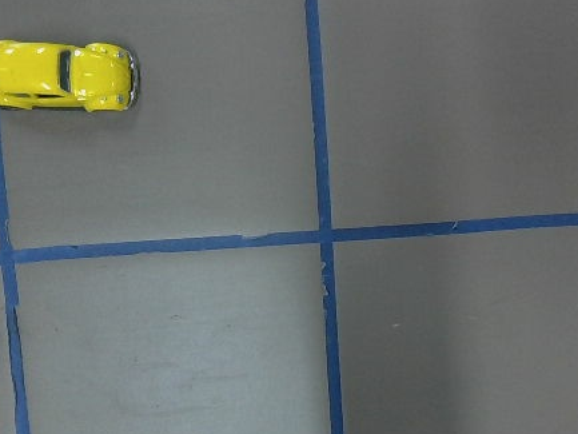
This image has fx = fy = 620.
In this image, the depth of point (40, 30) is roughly 48.8 centimeters.
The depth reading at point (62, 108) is 48.8 centimeters.
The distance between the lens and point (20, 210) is 48.9 centimeters.
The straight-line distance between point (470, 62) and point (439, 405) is 27.1 centimeters.
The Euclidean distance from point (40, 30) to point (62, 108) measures 6.0 centimeters.
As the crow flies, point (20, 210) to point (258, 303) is 19.2 centimeters.
